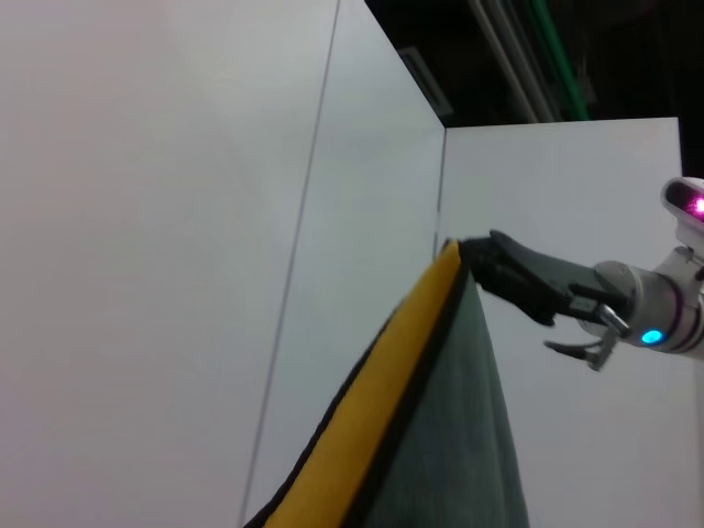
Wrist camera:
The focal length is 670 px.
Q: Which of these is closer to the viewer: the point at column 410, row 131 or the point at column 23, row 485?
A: the point at column 23, row 485
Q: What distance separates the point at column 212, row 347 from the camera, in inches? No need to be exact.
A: 22 in
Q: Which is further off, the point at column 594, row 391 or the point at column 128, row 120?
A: the point at column 594, row 391
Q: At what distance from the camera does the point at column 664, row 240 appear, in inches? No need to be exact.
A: 40 in
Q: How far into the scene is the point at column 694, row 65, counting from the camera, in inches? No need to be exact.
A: 120 in
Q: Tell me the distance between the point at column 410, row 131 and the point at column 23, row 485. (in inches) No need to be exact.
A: 31 in
